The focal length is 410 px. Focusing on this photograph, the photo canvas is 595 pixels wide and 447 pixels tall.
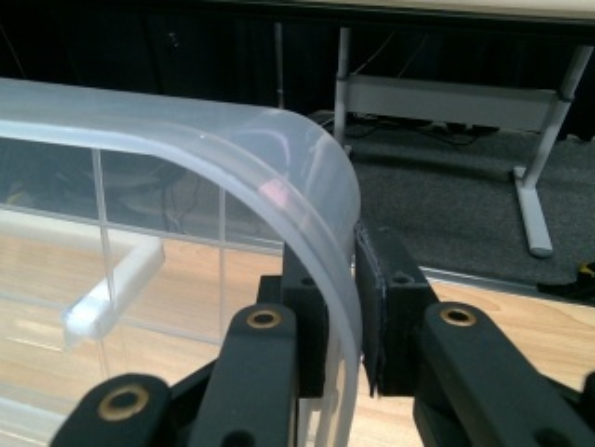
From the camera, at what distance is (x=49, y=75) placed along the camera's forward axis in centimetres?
129.2

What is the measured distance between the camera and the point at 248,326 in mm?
67

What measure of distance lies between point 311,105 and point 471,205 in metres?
0.994

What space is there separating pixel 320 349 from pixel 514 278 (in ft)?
4.538

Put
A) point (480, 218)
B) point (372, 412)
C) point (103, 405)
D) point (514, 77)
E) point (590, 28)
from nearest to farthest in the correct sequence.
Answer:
point (103, 405), point (372, 412), point (590, 28), point (480, 218), point (514, 77)

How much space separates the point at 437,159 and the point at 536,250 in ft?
2.046

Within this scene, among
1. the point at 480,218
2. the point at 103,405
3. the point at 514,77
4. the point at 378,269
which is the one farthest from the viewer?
the point at 514,77

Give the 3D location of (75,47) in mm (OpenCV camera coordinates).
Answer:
(-725, -574, 1323)

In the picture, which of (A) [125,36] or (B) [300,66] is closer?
(A) [125,36]

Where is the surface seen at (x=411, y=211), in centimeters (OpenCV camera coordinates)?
(43.3, -4.6, 152.5)

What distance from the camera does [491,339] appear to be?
0.206 ft

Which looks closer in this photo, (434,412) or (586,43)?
(434,412)

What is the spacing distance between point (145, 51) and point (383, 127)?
1.166m

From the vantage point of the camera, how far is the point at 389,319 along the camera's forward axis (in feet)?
0.243

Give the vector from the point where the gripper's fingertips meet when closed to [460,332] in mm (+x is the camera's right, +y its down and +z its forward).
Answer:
(16, 11, -48)

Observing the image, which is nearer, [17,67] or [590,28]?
[590,28]

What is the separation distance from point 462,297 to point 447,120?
1.298 meters

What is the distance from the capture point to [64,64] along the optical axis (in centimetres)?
133.3

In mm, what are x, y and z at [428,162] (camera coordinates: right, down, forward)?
(576, -265, 1764)

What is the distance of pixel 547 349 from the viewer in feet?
1.128

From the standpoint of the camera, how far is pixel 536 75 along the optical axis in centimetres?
162.1

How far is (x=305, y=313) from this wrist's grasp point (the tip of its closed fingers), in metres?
0.040

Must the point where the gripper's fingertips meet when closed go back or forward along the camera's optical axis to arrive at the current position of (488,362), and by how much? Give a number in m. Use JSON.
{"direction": "back", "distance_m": 0.054}

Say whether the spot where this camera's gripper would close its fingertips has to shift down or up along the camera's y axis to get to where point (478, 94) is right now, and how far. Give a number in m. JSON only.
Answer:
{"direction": "up", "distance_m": 0.469}

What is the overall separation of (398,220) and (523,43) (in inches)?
34.05

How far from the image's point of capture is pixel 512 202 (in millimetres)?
1546

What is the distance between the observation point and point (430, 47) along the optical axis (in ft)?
5.332
